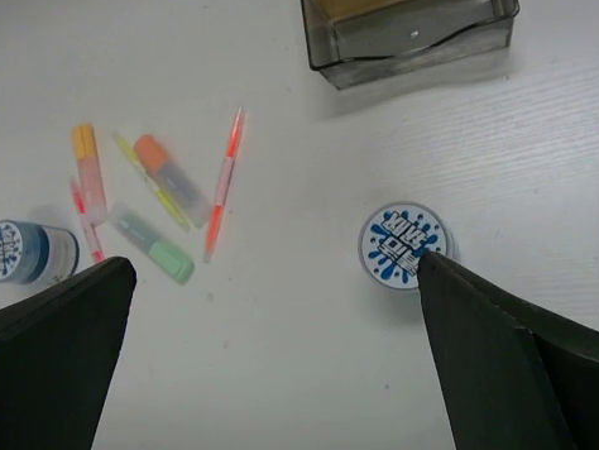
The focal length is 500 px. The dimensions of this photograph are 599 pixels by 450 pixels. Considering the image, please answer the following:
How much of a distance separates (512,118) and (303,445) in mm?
319

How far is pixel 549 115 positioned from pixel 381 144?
0.14 meters

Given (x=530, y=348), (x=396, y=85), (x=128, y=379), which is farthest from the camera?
(x=128, y=379)

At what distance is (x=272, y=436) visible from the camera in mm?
434

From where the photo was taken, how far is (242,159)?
0.49 metres

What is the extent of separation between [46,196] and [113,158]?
101 mm

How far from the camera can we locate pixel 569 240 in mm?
375

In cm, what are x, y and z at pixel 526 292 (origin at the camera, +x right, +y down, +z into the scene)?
(17.1, 5.1, 38.0)

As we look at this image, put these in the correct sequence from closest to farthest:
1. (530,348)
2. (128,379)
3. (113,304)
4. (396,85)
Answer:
1. (530,348)
2. (113,304)
3. (396,85)
4. (128,379)

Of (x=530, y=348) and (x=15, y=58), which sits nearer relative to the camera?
(x=530, y=348)

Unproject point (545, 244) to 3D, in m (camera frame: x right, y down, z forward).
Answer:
(0.186, 0.015, 0.380)

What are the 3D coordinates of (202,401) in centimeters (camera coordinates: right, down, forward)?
(-8.8, 16.0, 46.1)

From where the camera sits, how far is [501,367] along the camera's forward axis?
0.302ft

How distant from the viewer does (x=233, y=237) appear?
0.48 m

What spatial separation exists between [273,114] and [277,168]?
56 millimetres

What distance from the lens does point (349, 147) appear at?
1.474 feet

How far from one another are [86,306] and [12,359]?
1.20 inches

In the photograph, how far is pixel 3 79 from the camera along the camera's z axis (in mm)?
638

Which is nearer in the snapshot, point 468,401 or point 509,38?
point 468,401

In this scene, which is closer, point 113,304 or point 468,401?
point 468,401

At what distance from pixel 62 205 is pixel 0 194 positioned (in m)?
0.11

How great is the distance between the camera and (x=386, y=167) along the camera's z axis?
43.4cm

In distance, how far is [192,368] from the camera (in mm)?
470
